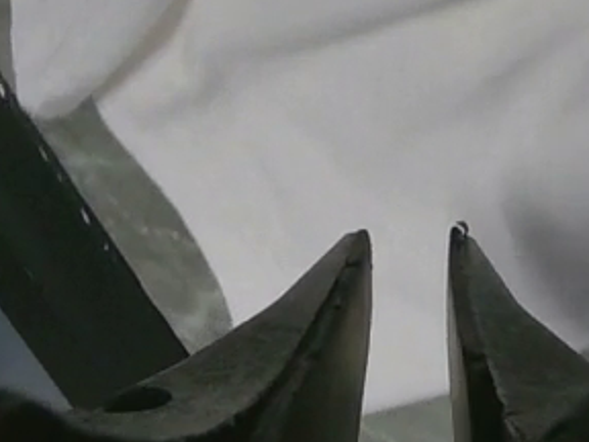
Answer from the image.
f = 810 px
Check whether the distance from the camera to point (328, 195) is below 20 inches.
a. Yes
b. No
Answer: a
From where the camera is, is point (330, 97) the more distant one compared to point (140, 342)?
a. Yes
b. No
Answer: b
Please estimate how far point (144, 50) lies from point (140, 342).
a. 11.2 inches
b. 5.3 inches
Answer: b
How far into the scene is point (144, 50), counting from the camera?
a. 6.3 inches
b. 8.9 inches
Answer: b
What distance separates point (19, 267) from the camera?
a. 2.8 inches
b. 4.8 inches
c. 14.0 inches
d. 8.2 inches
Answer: c
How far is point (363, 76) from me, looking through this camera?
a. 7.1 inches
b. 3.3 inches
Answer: a
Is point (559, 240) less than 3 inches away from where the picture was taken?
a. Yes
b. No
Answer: b
